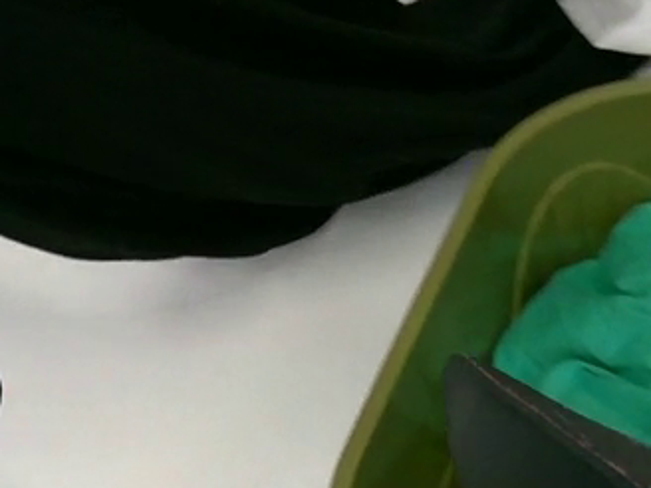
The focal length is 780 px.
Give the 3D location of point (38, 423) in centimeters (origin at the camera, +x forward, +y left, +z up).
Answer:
(56.5, 21.9, -13.8)

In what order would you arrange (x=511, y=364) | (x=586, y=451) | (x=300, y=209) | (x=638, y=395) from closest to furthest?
(x=586, y=451) → (x=638, y=395) → (x=511, y=364) → (x=300, y=209)

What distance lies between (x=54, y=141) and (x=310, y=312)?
24.4 centimetres

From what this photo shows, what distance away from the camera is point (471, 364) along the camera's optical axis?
0.141 m

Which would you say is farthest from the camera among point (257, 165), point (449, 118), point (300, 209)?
point (300, 209)

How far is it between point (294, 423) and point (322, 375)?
3.7cm

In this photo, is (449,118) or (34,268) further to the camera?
(34,268)

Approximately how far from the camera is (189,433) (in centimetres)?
52.2

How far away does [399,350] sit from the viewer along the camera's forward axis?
0.320 metres

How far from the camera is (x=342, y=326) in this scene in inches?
20.89

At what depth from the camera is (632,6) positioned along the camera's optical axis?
19.43 inches

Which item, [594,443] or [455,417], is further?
[455,417]

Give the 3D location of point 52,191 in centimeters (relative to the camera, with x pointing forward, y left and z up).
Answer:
(37.1, 13.5, 2.6)

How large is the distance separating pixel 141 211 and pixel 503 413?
321 millimetres

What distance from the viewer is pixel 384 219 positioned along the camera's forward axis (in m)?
0.567

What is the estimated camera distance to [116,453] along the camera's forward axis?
0.531 m

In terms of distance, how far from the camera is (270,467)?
0.491m

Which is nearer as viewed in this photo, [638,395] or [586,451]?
[586,451]

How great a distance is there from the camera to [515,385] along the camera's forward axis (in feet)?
0.415

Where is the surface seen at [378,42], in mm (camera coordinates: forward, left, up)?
(431, -27, 108)

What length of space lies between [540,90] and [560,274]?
15.7 centimetres

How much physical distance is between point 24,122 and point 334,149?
0.182 m

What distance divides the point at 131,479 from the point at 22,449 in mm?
105
